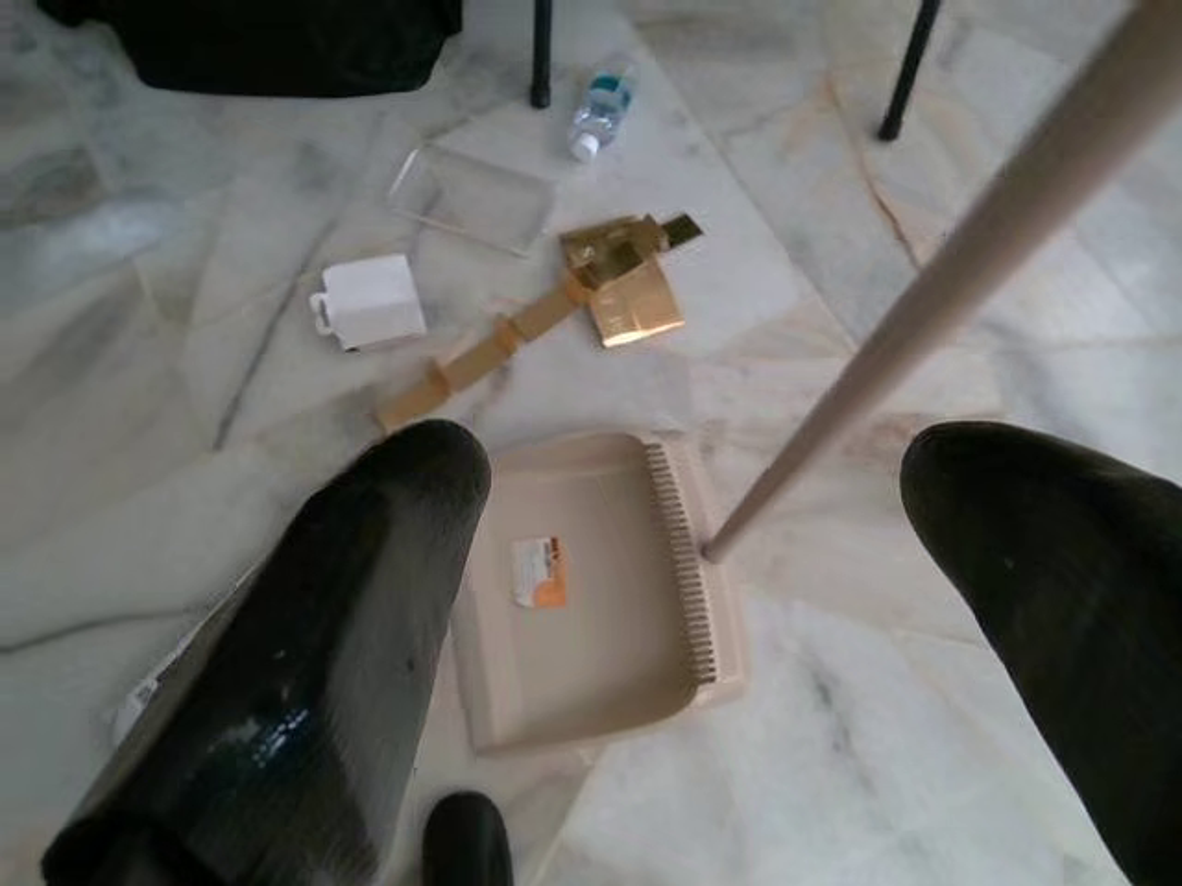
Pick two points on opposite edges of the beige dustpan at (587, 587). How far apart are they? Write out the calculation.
True size: about 26.1 cm
Opposite edges: (560, 439), (615, 736)
Size in pixels = sqrt((615 - 560)^2 + (736 - 439)^2) = 302 px
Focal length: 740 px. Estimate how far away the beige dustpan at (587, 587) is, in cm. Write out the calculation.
Depth = focal length * true size / size in pixels = 740 * 26.1 / 302 = 64.0 cm
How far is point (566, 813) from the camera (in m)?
0.610
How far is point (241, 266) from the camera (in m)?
0.774
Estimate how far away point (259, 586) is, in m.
0.063
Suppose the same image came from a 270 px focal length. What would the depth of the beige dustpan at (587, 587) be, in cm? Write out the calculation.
Depth = focal length * true size / size in pixels = 270 * 26.1 / 302 = 23.3 cm
